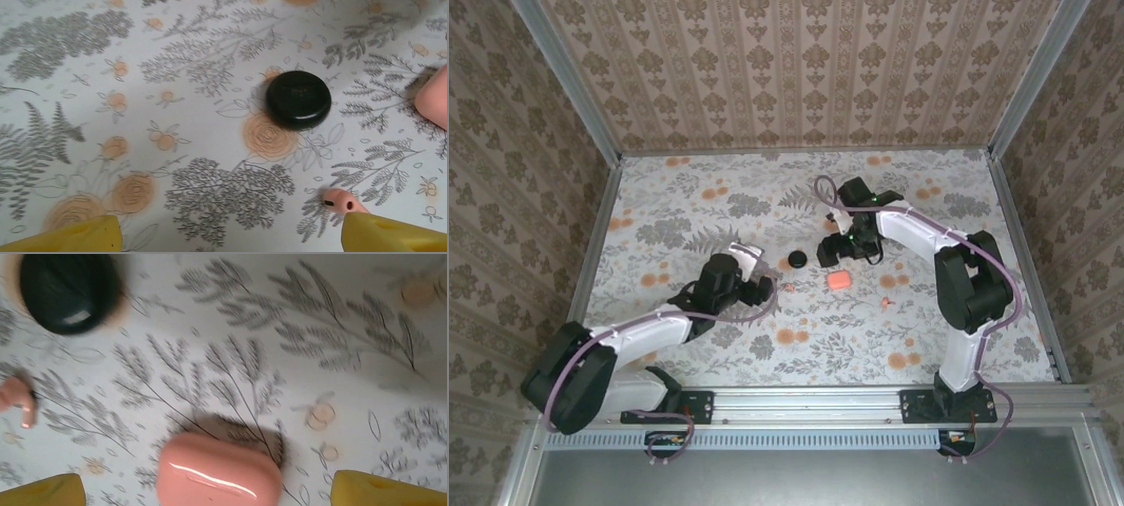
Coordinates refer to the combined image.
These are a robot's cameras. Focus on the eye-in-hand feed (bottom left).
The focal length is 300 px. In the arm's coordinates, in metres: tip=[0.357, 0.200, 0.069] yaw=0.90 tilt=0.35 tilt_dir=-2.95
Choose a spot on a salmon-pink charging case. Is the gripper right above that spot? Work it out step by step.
Salmon-pink charging case: at (219, 484)
Spot straight below the gripper: (237, 421)
Offset right in the image ≈ -0.004 m
Offset up in the image ≈ -0.022 m
Image right, in the arm's axes = (cos(yaw), sin(yaw)) = (cos(0.90), sin(0.90)) = (0.622, 0.783)
Image up, in the arm's axes = (-sin(yaw), cos(yaw)) = (-0.783, 0.622)
Move = offset right * image right + offset up * image up = -0.004 * (0.622, 0.783) + (-0.022) * (-0.783, 0.622) = (0.015, -0.017) m
Target = tip + move = (0.357, 0.200) + (0.015, -0.017) = (0.372, 0.183) m
Length of the move = sqrt(0.015^2 + (-0.017)^2) = 0.023 m
Lined up (within 0.02 m)? 0.023 >= 0.02, so no
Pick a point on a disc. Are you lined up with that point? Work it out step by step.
Disc: at (68, 281)
Spot straight below the gripper: (237, 421)
Offset right in the image ≈ -0.071 m
Offset up in the image ≈ 0.067 m
Image right, in the arm's axes = (cos(yaw), sin(yaw)) = (cos(0.90), sin(0.90)) = (0.622, 0.783)
Image up, in the arm's axes = (-sin(yaw), cos(yaw)) = (-0.783, 0.622)
Move = offset right * image right + offset up * image up = -0.071 * (0.622, 0.783) + 0.067 * (-0.783, 0.622) = (-0.097, -0.014) m
Target = tip + move = (0.357, 0.200) + (-0.097, -0.014) = (0.260, 0.186) m
Length of the move = sqrt((-0.097)^2 + (-0.014)^2) = 0.098 m
Lined up (within 0.02 m)? 0.098 >= 0.02, so no
